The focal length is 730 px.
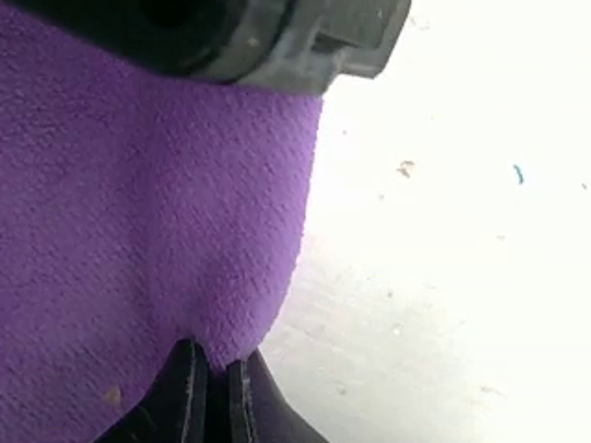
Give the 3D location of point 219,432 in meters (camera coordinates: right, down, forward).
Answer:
(-0.012, 0.034, 0.114)

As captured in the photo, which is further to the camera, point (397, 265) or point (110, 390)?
point (397, 265)

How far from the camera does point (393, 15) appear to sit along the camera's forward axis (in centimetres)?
12.3

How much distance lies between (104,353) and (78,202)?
3.1 cm

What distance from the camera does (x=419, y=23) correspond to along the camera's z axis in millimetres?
187

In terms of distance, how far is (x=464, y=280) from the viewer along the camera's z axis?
0.632 ft

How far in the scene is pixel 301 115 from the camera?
0.440 feet

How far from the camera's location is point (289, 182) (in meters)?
0.14

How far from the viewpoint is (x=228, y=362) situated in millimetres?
133

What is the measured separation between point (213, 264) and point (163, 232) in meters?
0.01

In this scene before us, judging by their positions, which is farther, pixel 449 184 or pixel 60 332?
pixel 449 184

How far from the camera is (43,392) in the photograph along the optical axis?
0.15 meters

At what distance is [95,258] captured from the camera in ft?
0.48

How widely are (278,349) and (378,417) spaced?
3.3cm

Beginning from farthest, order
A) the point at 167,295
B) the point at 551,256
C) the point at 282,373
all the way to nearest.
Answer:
the point at 551,256
the point at 282,373
the point at 167,295

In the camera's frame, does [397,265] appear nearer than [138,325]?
No

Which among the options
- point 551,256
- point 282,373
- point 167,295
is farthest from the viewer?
point 551,256

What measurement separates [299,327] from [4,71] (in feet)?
0.29

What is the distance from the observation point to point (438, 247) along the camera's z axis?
19.0 cm

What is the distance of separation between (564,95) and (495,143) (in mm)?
23

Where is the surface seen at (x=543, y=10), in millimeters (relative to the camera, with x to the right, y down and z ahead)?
(63, -54, 196)

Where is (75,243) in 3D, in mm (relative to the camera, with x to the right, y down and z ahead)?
(-45, 5, 146)
